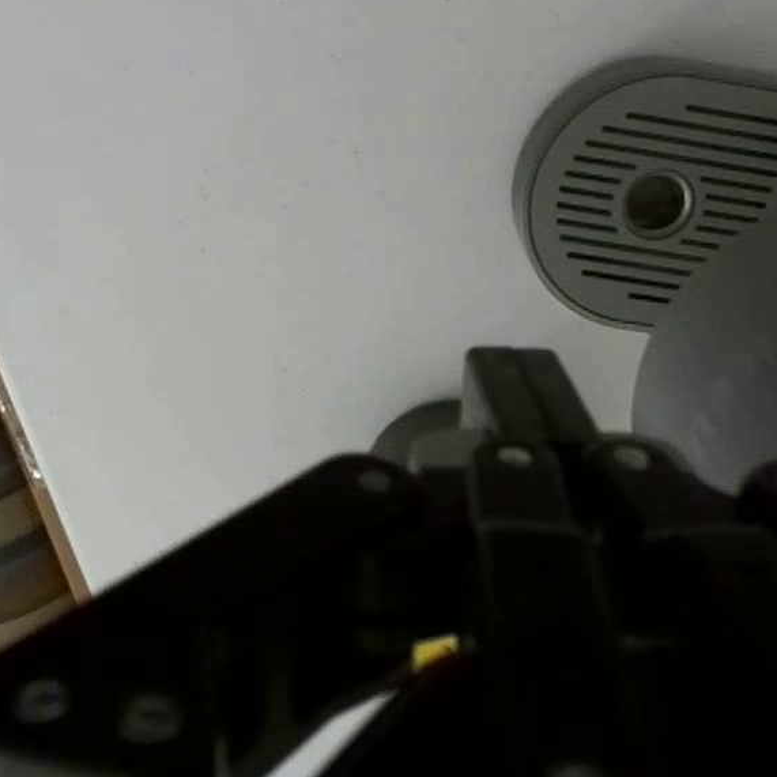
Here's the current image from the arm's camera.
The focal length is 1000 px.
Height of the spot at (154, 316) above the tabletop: 0.00 meters
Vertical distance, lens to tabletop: 0.41 meters
